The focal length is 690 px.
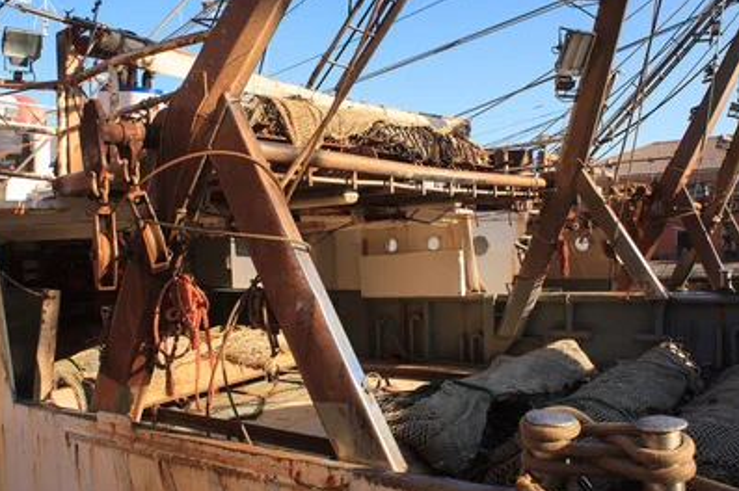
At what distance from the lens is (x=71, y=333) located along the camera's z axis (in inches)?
284

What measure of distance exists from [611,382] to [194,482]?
2489 millimetres

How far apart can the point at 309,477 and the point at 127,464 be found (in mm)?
1343

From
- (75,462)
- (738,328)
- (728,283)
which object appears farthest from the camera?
(728,283)

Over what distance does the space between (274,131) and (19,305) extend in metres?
2.78

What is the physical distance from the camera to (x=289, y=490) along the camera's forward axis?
10.3 feet

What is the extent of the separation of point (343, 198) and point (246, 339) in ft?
8.84

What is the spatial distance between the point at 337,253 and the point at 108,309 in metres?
3.96

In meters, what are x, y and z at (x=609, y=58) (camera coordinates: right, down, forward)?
(2.09, -1.63, 5.98)

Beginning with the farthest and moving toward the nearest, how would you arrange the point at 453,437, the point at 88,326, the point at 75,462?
the point at 88,326
the point at 75,462
the point at 453,437

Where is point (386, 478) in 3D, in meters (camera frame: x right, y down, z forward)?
(0.07, 0.96, 2.86)

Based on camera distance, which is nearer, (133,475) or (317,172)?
(133,475)

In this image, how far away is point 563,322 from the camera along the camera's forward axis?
6.24 metres

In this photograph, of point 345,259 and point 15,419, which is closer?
point 15,419

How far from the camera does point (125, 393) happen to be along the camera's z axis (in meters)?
4.15

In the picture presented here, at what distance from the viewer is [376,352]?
25.6 ft

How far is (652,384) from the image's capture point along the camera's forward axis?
419 cm

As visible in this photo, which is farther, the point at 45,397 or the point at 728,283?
the point at 728,283

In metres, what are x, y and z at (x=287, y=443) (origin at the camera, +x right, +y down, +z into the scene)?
(-0.51, 1.25, 4.39)

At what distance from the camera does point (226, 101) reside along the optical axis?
368 centimetres

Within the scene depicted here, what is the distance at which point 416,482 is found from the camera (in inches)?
109

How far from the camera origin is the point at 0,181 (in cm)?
530

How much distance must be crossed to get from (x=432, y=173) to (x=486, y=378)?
4.80ft
